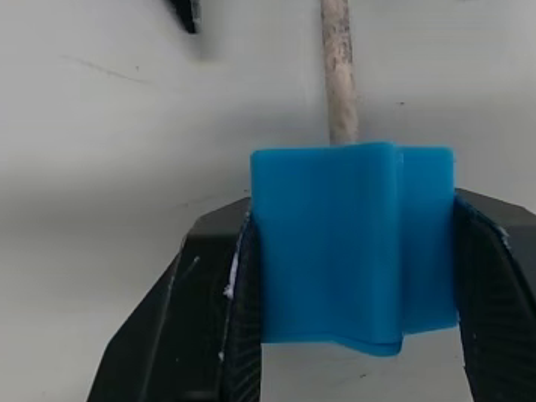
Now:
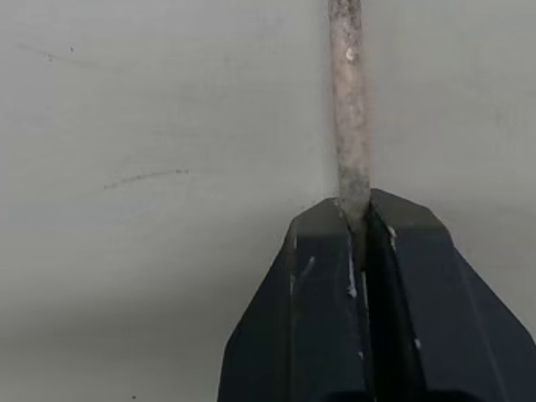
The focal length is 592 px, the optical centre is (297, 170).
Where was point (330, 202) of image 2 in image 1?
moved
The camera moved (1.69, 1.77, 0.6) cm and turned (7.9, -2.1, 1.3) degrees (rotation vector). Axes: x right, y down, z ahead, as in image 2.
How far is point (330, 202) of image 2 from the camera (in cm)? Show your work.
Same point in image 1: it moved, so can't triangulate
Depth by eye ~ 9.6 cm
